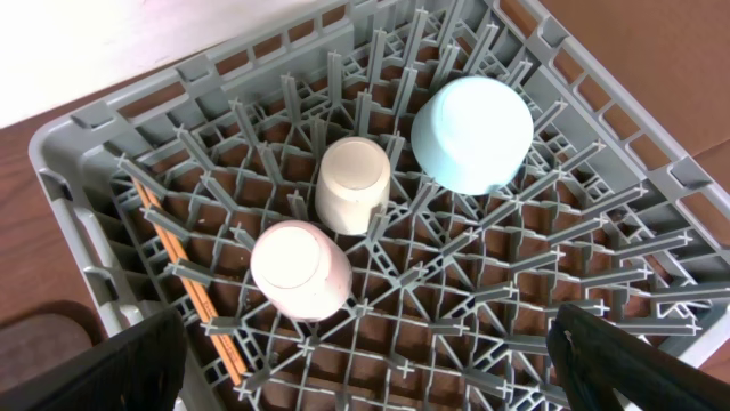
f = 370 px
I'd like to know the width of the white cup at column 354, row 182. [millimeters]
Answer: 58 millimeters
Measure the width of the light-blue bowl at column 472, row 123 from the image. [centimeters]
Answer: 11.1 centimeters
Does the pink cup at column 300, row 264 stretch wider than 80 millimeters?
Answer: no
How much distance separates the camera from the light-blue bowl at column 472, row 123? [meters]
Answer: 0.336 meters
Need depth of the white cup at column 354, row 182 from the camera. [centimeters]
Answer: 29.8 centimeters
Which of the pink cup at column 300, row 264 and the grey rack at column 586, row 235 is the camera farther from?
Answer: the grey rack
